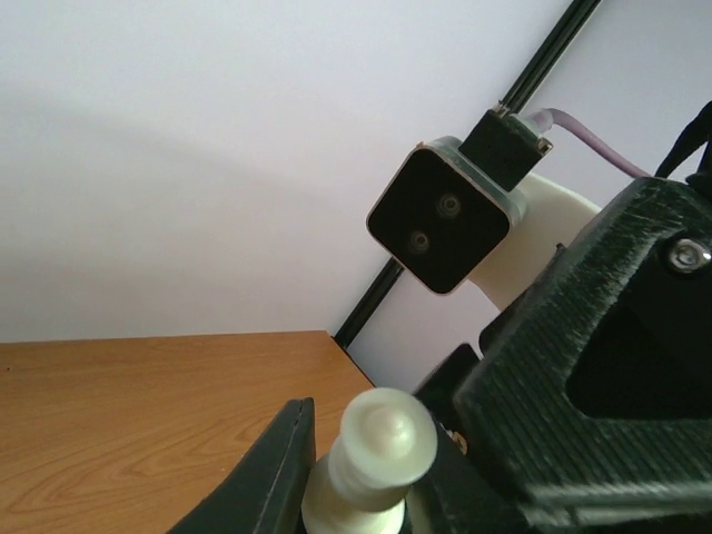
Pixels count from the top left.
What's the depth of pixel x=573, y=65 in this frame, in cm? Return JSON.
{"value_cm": 76.0}

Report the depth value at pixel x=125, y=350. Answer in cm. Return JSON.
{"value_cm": 57.2}

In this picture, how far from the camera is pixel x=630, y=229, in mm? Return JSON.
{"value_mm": 81}

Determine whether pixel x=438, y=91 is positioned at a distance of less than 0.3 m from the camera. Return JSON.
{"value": false}

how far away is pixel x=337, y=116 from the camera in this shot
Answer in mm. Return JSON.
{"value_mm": 581}

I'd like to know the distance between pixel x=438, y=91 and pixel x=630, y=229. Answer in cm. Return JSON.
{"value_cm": 66.2}

